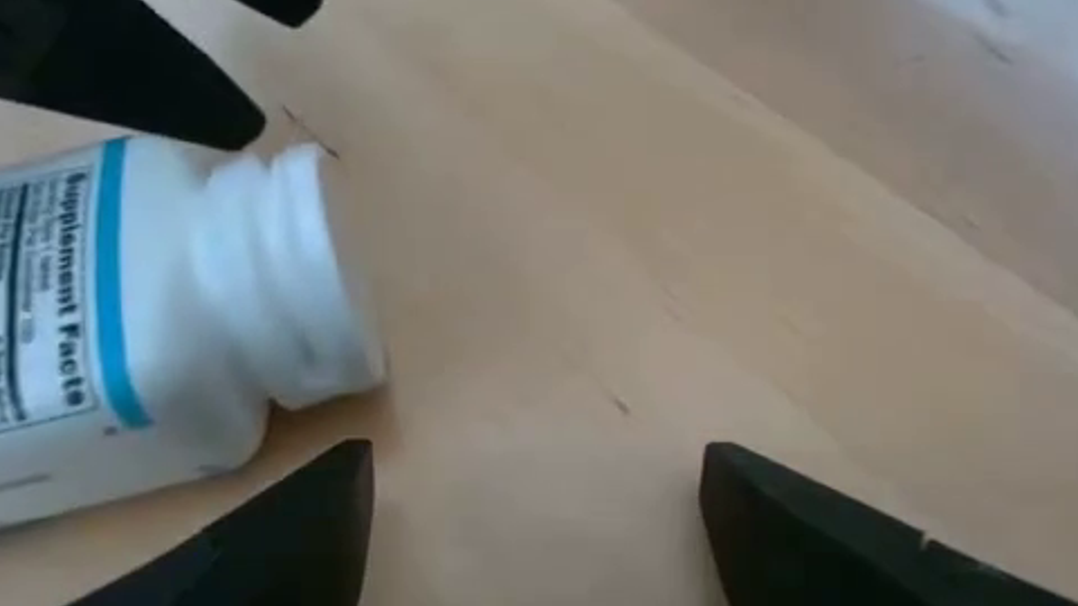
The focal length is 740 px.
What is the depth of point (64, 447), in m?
0.09
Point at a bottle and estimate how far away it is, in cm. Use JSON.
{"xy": [48, 322], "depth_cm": 9.5}
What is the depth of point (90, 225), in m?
0.10
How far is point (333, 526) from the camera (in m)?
0.08
